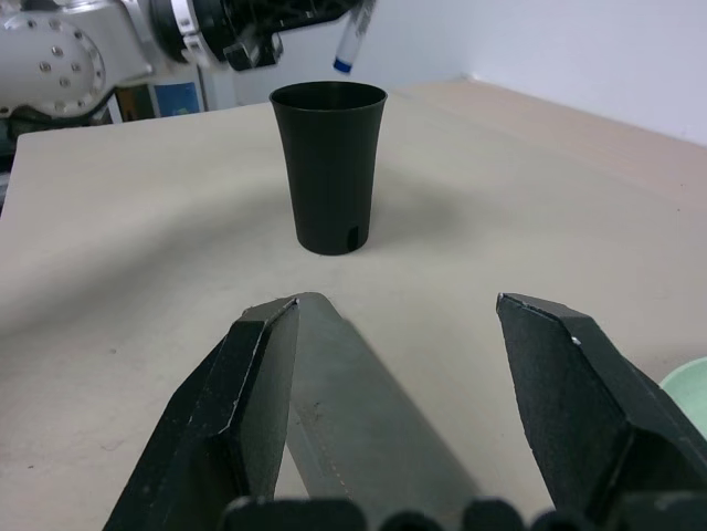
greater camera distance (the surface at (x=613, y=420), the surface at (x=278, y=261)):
The surface at (x=278, y=261)
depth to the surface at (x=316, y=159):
29 centimetres
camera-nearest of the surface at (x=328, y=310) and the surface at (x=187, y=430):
The surface at (x=187, y=430)
